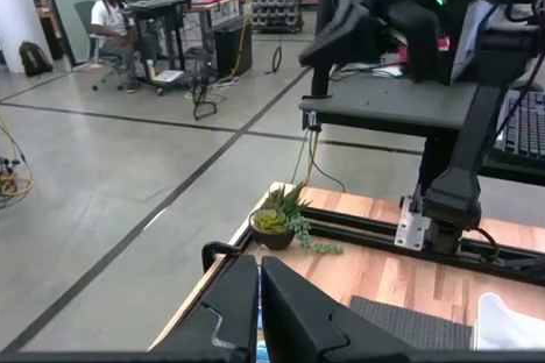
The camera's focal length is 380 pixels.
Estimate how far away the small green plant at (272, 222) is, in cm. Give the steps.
Real span ≈ 6.5 cm
Edge pixels: (253, 222), (285, 222)
Span in pixels = 285 - 253 = 32 px
Depth = focal length * real span / span in pixels = 380 * 6.5 / 32 = 77.2 cm
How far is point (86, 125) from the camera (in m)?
3.83
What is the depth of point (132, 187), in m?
2.74
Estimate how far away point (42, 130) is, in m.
3.84
